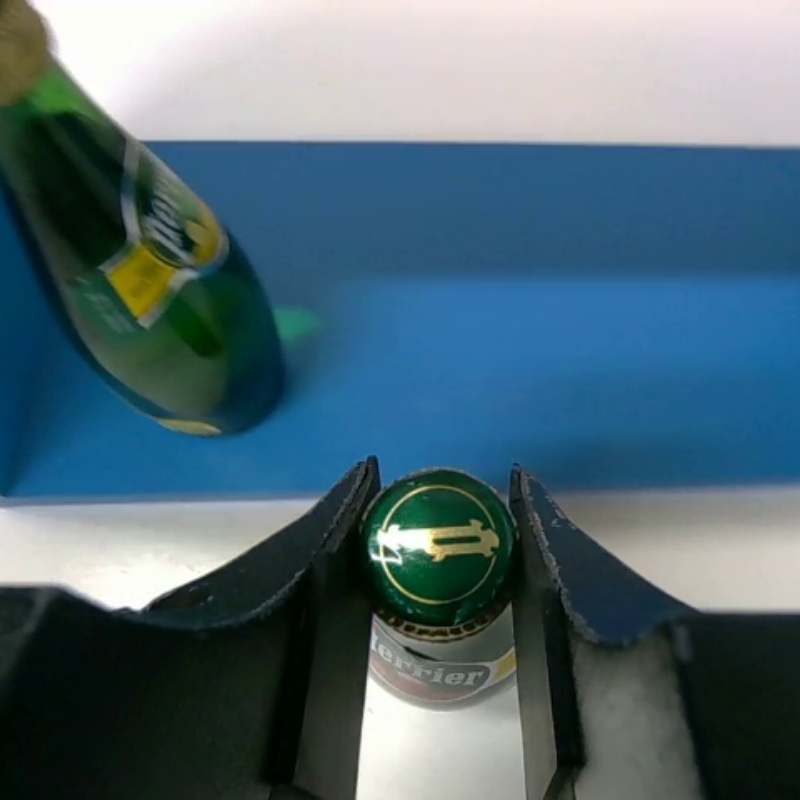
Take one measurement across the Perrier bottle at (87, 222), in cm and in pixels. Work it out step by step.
Real span ~ 4.7 cm
Edges: (35, 265), (162, 163)
Span in pixels = sqrt((162 - 35)**2 + (265 - 163)**2) = 163 px
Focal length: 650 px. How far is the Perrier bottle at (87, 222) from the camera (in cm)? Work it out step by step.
Distance from the camera = focal length * real span / span in pixels = 650 * 4.7 / 163 = 18.7 cm
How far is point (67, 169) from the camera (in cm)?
16.2
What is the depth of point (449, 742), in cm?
6.3
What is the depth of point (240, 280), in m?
0.229
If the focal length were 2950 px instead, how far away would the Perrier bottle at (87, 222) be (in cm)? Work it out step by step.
Distance from the camera = focal length * real span / span in pixels = 2950 * 4.7 / 163 = 85.1 cm
